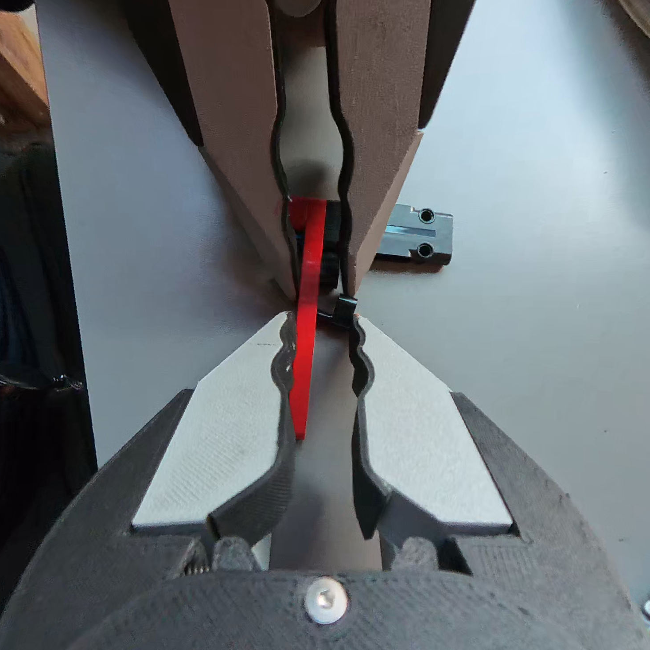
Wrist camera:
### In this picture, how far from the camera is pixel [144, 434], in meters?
0.079 m

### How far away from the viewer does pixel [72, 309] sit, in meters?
0.250 m

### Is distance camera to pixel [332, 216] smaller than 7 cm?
no

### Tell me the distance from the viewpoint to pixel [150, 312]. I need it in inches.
5.9 in

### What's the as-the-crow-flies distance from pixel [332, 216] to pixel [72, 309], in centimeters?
20.4 cm

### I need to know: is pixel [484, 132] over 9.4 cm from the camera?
yes

